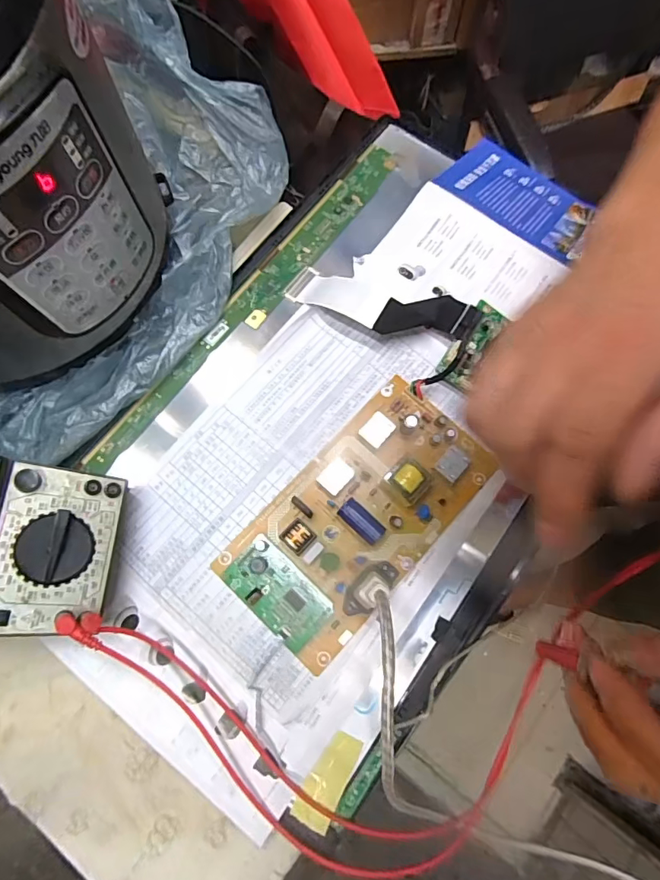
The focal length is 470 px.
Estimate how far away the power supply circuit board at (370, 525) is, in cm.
35.9
